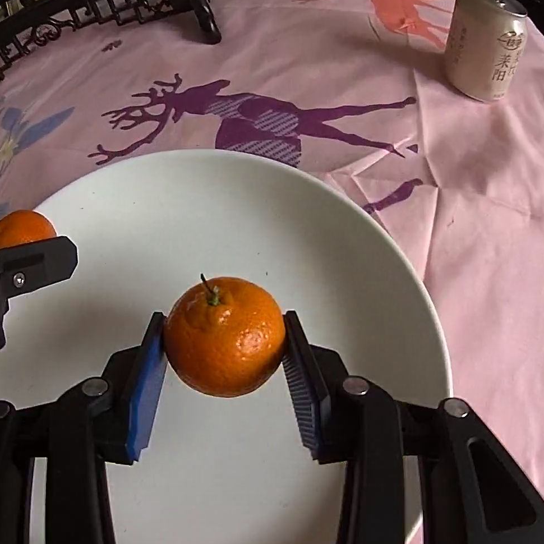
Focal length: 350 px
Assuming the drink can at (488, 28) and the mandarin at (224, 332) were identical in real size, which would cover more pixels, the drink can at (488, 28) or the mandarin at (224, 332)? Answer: the mandarin
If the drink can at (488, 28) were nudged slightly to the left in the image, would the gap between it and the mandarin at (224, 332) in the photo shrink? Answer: yes
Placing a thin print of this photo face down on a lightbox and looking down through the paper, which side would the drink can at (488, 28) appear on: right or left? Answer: left
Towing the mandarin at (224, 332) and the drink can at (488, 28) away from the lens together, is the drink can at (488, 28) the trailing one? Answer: no
